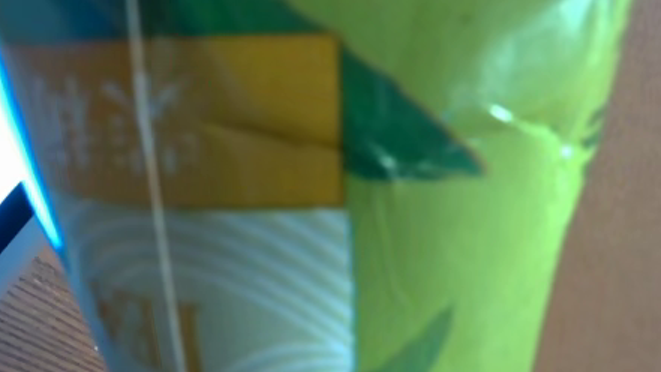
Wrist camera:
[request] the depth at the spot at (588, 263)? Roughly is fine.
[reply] 11 inches or so.
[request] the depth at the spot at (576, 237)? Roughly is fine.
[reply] 10 inches or so.
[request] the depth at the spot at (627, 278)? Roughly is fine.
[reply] 11 inches or so.
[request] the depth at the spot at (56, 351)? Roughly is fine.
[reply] 7 inches or so.
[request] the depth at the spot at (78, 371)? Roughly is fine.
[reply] 7 inches or so.
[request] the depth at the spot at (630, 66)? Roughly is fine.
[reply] 7 inches or so.
